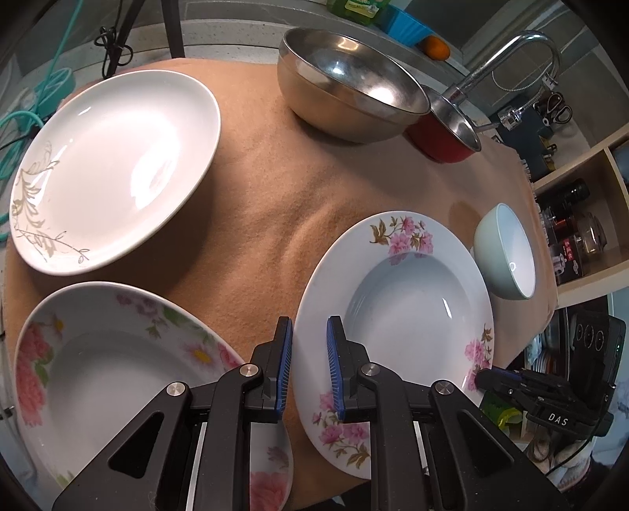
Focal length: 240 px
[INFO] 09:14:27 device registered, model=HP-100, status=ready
Depth estimate for the brown cloth at [267, 212], please. I need it in cm.
15.4 cm
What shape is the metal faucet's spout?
The spout curves over in an arch, like a hook.
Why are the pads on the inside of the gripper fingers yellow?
The pads on the gripper fingers are actually blue, not yellow.
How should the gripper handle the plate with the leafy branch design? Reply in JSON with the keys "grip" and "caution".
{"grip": "Hold it gently by the rim and keep it level", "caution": "It could chip or break if squeezed hard or dropped"}
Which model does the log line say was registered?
The registered model is HP-100.
Measure the spot at [358, 175] to the brown cloth at [267, 212], straight line. I need it in cm.
8.8 cm
In three-dimensional space, how far apart are the spot at [137, 210] and the pink-flowered soup plate at [397, 311] (cm)?
17.9 cm
Determine whether the pink-flowered soup plate at [397, 311] is located at a distance greater than 32 cm from the camera. Return a boolean.
false
